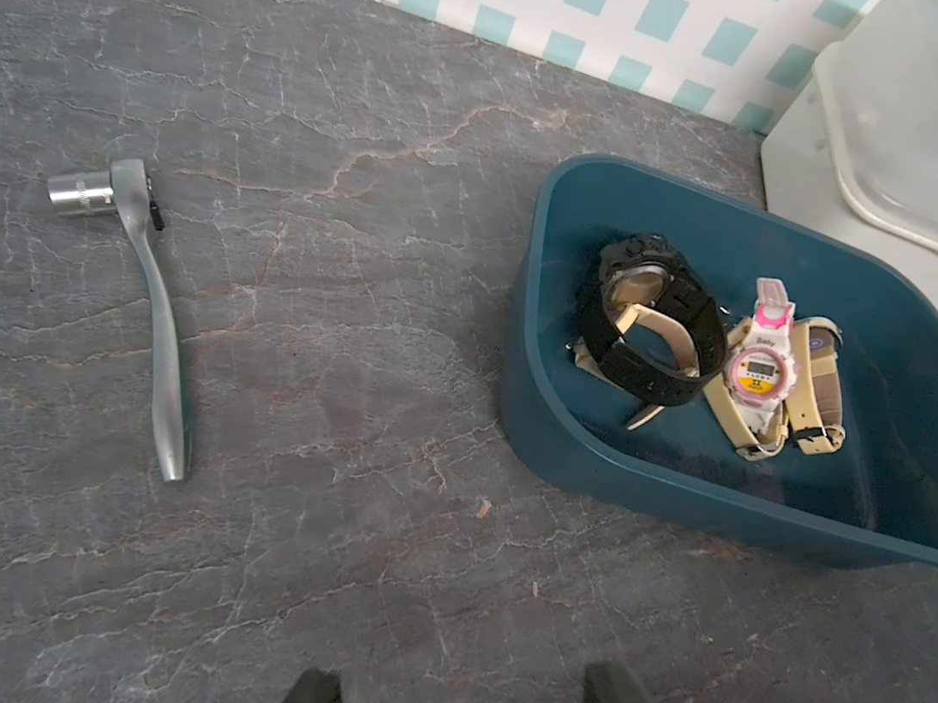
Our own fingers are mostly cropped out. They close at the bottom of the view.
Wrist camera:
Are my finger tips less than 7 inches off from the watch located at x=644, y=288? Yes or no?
no
